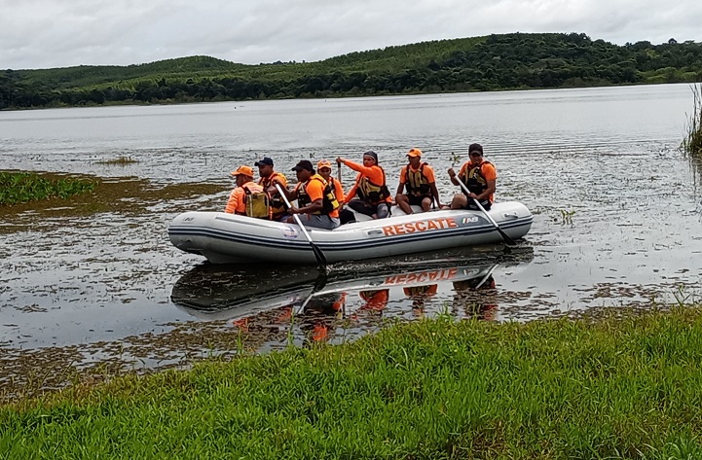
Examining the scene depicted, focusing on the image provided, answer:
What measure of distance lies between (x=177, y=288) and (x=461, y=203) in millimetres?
4096

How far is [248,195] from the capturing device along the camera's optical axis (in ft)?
33.7

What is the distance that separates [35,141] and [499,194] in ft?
114

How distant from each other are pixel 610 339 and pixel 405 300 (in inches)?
115

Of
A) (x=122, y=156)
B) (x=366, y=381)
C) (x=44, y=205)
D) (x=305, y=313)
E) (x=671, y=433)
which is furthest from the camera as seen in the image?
(x=122, y=156)

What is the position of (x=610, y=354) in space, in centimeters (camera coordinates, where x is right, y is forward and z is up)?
(166, 522, -80)

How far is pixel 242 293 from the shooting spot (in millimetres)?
8852

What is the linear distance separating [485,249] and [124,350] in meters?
5.50

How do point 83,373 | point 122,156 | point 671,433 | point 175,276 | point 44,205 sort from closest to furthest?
point 671,433
point 83,373
point 175,276
point 44,205
point 122,156

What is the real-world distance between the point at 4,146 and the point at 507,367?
39.7 metres

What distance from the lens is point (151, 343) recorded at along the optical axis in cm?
694

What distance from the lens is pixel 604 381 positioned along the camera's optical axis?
473 cm

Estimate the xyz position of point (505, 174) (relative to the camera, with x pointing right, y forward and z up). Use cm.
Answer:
(361, 1903, 129)

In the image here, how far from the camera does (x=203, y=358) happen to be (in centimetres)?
645

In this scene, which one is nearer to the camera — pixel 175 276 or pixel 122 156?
pixel 175 276

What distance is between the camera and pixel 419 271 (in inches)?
378

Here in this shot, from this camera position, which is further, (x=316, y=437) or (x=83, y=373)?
(x=83, y=373)

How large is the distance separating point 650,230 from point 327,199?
460 centimetres

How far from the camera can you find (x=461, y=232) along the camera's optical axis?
35.0 feet

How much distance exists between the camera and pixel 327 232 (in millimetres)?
9977

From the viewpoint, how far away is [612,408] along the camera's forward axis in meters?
4.30

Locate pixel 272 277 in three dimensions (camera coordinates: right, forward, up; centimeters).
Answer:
(-92, 955, -56)

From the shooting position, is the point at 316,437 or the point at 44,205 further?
the point at 44,205
